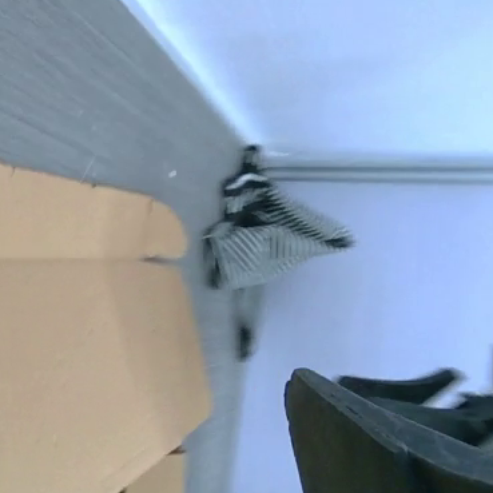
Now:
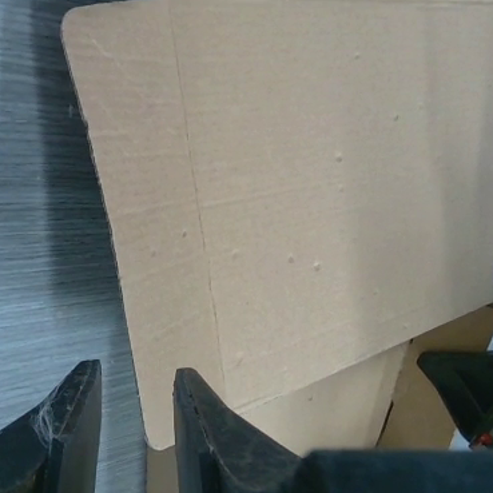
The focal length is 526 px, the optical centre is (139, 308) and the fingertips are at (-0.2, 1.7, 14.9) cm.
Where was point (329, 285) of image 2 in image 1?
[65, 454]
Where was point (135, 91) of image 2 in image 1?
out of view
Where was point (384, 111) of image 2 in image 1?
[82, 328]
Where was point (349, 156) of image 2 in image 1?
[65, 360]
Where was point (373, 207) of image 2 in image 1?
[86, 393]
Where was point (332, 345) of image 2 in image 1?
out of view
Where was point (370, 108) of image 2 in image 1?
[74, 327]
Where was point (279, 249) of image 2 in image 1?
[28, 433]
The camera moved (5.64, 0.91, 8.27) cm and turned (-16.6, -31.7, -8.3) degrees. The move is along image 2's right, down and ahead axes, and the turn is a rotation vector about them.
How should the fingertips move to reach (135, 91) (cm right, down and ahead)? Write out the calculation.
Same point in image 1: out of view, so can't triangulate
Estimated depth ≈ 19.0 cm
Right of the camera = (x − centre x) × depth ÷ focal length = (135 − 139) × 19.0 ÷ 526 = -0.1 cm
Down from the camera = (y − centre y) × depth ÷ focal length = (91 − 308) × 19.0 ÷ 526 = -7.8 cm
From the fingertips = (right, down, depth) − fingertips = (-0.1, -7.8, 19.0) − (-0.2, 1.7, 14.9) = (0.1, -9.5, 4.1) cm
Would the fingertips close on that exact spot? no
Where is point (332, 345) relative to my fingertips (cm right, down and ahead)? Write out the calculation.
Same point in image 1: out of view, so can't triangulate
Estimated depth ≈ 26.7 cm
Right of the camera = (x − centre x) × depth ÷ focal length = (332 − 139) × 26.7 ÷ 526 = 9.8 cm
Down from the camera = (y − centre y) × depth ÷ focal length = (345 − 308) × 26.7 ÷ 526 = 1.9 cm
From the fingertips = (right, down, depth) − fingertips = (9.8, 1.9, 26.7) − (-0.2, 1.7, 14.9) = (10.0, 0.2, 11.8) cm
Would the fingertips close on that exact spot? no
